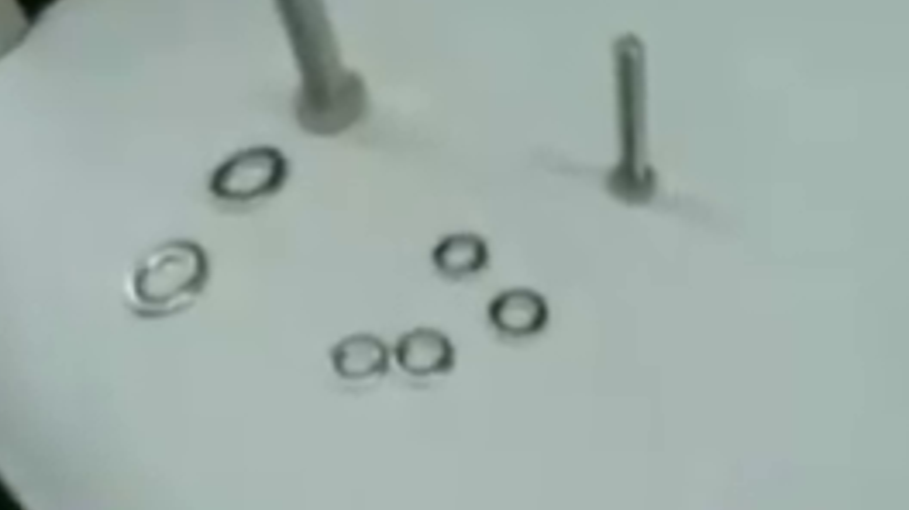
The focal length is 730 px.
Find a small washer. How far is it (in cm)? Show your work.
Pixel: (170, 277)
Edge pixels: (136, 311), (199, 248)
Size in the image = sqrt((199 - 136)^2 + (311 - 248)^2) = 89 px
Real size: about 3.6 cm
Distance = focal length * real size / size in the image = 730 * 3.6 / 89 = 29.5 cm
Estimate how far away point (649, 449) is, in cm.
18.2
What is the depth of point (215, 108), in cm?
35.7
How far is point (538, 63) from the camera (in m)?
0.318
